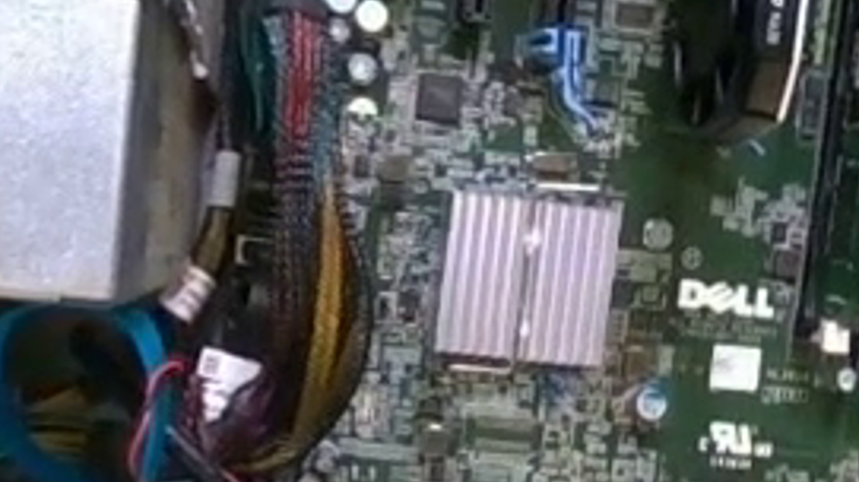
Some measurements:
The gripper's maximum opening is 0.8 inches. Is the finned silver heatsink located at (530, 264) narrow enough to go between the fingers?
No.

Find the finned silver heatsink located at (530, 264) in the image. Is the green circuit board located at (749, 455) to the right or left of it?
right

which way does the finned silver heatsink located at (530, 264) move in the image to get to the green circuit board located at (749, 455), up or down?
down

